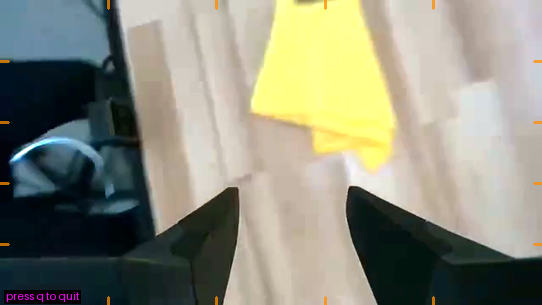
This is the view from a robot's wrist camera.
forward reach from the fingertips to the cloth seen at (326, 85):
8.1 in.
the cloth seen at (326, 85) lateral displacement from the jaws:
2.0 in right.
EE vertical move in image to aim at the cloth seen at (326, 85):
Up.
